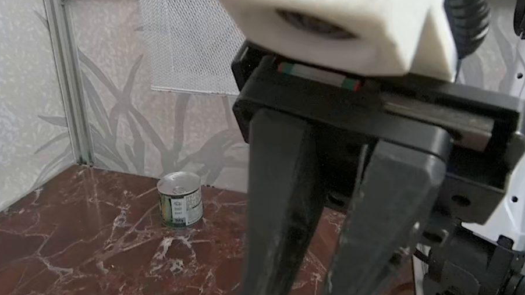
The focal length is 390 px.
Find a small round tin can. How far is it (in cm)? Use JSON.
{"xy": [179, 187], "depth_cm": 66.6}
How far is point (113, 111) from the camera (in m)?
0.888
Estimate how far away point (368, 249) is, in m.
0.114
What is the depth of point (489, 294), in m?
0.380
